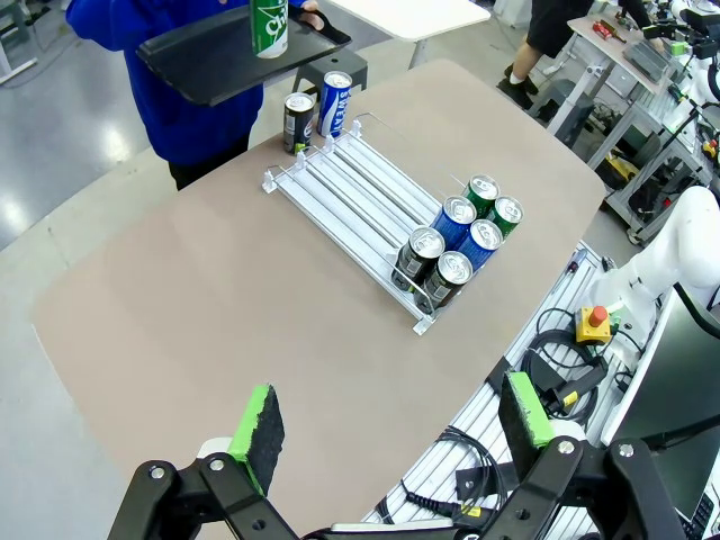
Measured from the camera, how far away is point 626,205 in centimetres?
210.4

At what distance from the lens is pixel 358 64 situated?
1.726 meters

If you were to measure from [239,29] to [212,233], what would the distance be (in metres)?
0.469

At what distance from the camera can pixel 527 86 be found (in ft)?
8.471

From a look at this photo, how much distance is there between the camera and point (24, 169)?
1594 millimetres

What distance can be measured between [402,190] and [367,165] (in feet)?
0.278

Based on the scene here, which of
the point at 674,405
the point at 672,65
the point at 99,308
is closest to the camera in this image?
the point at 99,308

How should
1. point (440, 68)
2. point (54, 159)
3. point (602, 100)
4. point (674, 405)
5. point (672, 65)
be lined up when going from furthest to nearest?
point (602, 100), point (672, 65), point (54, 159), point (440, 68), point (674, 405)

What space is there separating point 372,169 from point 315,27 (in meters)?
0.390

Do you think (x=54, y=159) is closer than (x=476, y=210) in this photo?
No

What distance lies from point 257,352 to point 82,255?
137.8 cm

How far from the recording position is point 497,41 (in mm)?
3038

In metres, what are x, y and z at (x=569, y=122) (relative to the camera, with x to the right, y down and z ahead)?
(1.291, -0.942, 2.155)

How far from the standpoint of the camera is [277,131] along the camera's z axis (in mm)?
2043

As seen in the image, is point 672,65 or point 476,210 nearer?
point 476,210

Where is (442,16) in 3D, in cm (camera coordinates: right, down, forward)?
(29.1, -90.7, 120.8)

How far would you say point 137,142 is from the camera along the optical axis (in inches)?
70.74

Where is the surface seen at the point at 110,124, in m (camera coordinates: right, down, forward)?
(-1.355, -0.822, 1.825)

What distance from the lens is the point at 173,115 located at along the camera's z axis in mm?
784

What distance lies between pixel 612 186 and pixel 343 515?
2521mm

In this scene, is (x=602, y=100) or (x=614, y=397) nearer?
(x=614, y=397)

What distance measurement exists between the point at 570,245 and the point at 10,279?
81.61 inches

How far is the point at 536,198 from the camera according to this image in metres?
0.837
